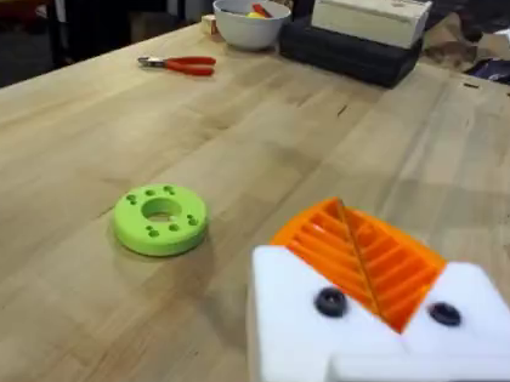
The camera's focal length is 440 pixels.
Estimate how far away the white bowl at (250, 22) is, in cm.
83.3
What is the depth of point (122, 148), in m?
0.541
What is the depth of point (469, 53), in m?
1.077
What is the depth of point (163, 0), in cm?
252.6
